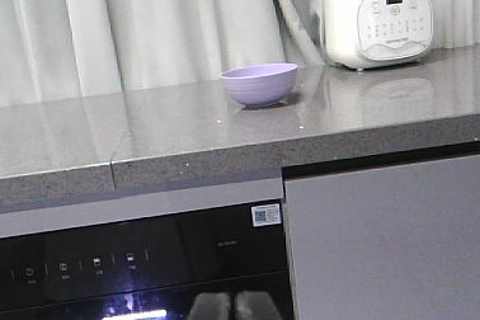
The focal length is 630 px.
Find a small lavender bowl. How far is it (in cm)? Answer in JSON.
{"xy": [258, 84], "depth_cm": 102.3}
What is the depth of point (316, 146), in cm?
85.1
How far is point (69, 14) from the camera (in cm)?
140.9
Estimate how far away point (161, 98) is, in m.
1.299
